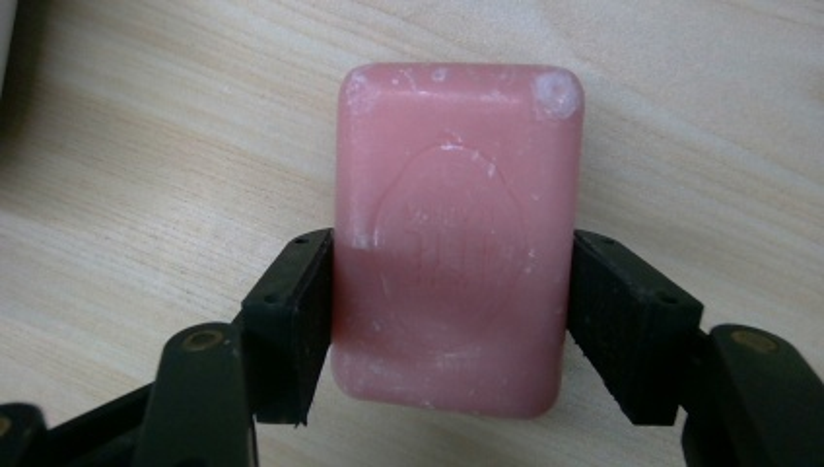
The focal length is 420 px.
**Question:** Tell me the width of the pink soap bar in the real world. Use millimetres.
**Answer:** 46

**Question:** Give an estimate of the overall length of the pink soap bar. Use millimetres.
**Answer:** 67

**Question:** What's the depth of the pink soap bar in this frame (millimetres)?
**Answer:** 78

